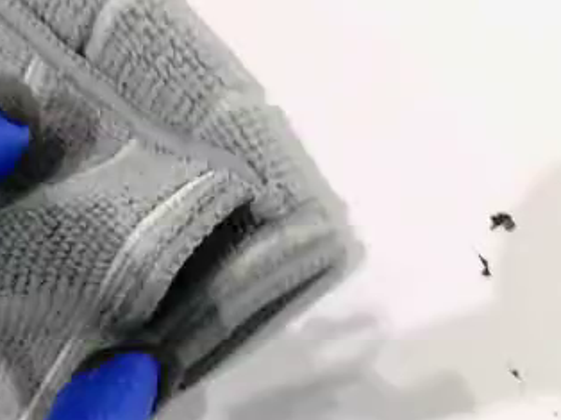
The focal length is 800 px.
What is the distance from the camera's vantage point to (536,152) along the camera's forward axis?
0.440 feet

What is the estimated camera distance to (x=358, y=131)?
141 millimetres

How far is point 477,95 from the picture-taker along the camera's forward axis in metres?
0.134

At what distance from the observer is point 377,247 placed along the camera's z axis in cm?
14.2

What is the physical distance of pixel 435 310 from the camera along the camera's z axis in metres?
0.142

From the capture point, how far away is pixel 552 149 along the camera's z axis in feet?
0.437

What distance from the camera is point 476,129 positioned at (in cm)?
13.6

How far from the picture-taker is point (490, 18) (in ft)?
0.428

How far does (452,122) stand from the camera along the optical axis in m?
0.136
